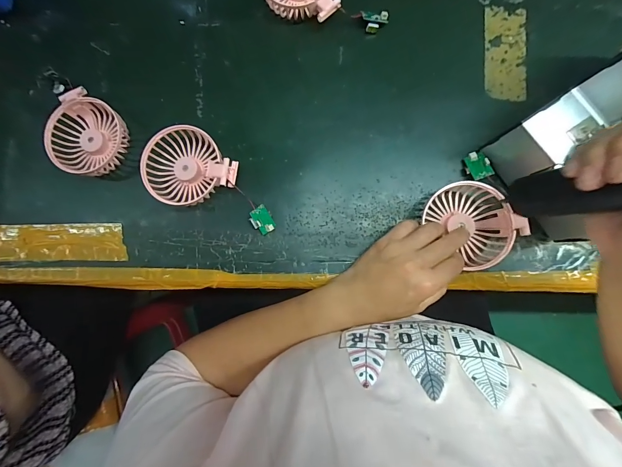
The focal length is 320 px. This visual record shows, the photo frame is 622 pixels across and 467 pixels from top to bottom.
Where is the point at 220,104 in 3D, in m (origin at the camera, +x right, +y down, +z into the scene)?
(-0.113, -0.159, 0.377)

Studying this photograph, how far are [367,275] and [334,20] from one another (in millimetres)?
305

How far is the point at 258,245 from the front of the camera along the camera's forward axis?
0.365m

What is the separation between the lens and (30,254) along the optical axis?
1.193 feet

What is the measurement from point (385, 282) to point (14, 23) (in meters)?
0.575

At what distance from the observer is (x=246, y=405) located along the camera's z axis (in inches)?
9.81

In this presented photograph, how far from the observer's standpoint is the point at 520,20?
0.371m

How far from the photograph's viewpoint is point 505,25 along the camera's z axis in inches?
14.61

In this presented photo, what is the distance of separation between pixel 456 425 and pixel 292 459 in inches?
4.44

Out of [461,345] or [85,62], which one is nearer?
[461,345]

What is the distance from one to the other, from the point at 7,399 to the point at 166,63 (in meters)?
0.412

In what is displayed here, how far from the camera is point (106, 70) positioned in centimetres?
38.1

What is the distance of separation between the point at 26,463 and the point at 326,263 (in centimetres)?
50.9

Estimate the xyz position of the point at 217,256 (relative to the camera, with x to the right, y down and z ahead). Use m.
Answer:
(-0.111, 0.026, 0.365)

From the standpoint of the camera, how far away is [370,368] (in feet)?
0.856

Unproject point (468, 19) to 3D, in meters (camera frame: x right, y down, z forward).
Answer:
(0.183, -0.252, 0.375)

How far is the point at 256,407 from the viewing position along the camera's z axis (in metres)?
0.246

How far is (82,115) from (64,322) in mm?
335

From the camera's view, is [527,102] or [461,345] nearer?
[461,345]

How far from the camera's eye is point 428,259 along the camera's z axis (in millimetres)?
300

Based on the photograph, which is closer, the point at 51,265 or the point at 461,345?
the point at 461,345
